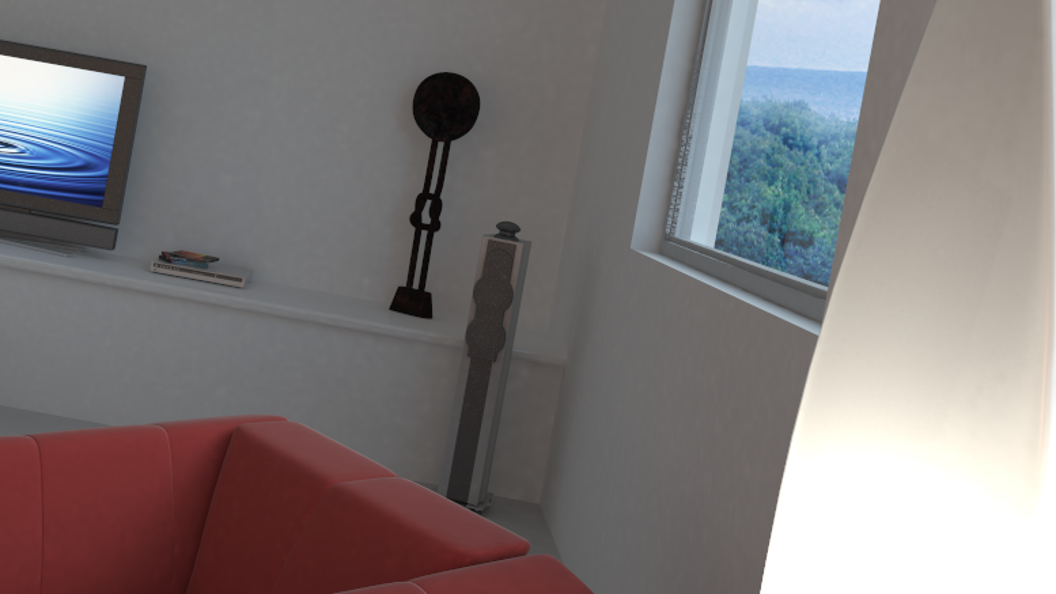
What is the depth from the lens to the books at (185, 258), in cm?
557.0
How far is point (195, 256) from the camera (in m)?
5.556
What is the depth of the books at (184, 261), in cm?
556.7
